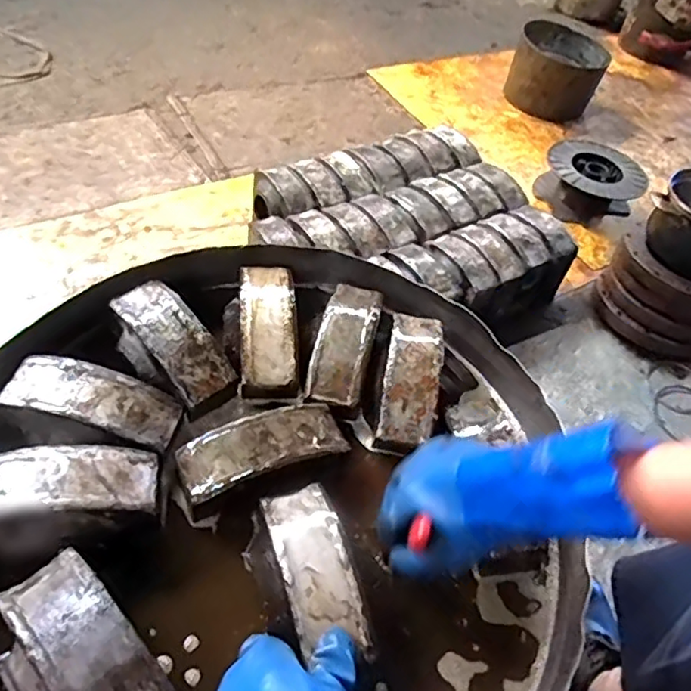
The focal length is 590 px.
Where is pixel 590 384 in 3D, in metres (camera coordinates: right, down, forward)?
(0.466, 0.074, 1.123)

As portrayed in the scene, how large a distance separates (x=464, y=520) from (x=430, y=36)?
2041 millimetres

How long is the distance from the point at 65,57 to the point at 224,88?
1.606ft

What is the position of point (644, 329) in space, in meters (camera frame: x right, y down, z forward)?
(0.580, -0.032, 1.147)

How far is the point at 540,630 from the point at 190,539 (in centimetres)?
32.9

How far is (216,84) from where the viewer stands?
5.678 ft

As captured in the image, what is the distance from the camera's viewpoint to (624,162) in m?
1.448

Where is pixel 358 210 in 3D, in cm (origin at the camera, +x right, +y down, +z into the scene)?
(2.5, -25.9, 113.6)

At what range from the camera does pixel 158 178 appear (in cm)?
142.0

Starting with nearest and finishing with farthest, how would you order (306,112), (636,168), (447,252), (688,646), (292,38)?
1. (688,646)
2. (447,252)
3. (636,168)
4. (306,112)
5. (292,38)

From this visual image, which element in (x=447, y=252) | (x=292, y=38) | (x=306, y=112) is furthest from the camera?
(x=292, y=38)

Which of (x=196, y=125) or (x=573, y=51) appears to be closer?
(x=196, y=125)

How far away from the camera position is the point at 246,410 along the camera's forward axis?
2.069 feet

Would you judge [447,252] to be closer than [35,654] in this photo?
No

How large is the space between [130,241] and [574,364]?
95.1 centimetres

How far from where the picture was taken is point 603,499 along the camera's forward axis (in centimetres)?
35.4

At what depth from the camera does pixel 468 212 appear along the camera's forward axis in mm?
1177

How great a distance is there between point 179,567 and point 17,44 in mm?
1849

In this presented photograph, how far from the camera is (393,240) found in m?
1.109

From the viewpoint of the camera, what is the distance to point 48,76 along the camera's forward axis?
1674 mm

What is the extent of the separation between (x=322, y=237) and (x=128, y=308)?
51.1 centimetres

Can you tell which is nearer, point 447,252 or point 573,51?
point 447,252

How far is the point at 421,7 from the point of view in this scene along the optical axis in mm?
2202
